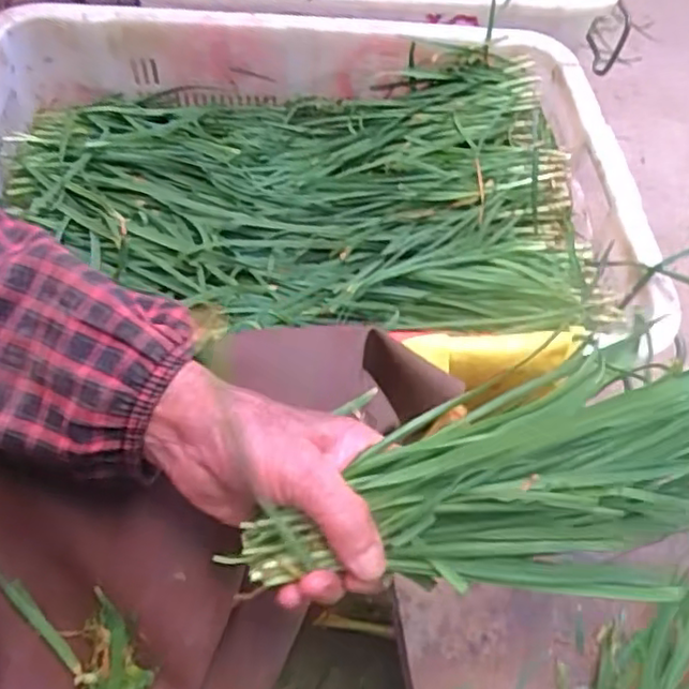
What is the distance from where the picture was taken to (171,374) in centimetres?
36.5

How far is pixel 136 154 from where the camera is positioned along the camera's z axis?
2.497ft

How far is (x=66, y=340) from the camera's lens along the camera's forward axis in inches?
14.47

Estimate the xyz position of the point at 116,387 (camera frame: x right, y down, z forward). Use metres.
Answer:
(-0.114, 0.020, 0.361)

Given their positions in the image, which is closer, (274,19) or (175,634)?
(175,634)

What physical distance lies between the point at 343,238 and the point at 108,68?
0.361 metres

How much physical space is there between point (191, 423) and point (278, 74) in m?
0.590

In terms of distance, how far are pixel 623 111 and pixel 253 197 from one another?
90.6 cm

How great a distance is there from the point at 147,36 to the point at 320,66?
201mm

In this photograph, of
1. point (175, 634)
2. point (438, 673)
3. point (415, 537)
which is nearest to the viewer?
point (415, 537)

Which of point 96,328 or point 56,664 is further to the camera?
point 56,664

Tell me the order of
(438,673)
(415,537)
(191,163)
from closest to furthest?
(415,537), (438,673), (191,163)

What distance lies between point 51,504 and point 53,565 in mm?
38

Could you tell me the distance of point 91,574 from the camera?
0.444 metres

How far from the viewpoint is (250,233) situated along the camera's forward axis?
708mm

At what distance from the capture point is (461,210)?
0.712 m

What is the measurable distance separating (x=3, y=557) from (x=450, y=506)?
0.931ft

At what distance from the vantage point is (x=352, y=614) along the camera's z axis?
76.5cm

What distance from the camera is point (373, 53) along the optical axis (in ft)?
2.604

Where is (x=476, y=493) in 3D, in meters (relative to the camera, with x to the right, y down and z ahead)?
(0.066, 0.073, 0.342)

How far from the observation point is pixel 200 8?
789mm

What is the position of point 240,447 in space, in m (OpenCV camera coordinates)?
(-0.049, 0.049, 0.344)

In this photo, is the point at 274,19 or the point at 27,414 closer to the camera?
the point at 27,414
